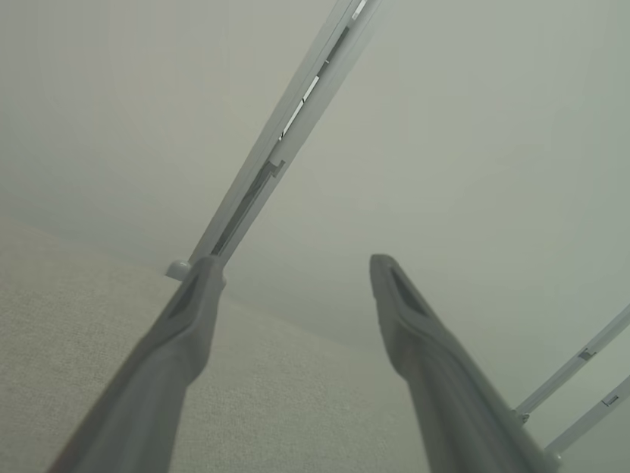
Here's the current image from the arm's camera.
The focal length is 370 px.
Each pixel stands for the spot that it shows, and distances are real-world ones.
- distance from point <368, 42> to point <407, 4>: 8.3 cm
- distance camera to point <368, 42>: 60.9 cm
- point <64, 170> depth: 59.0 cm
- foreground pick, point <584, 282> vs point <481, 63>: Point <481, 63>
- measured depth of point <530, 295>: 93.0 cm
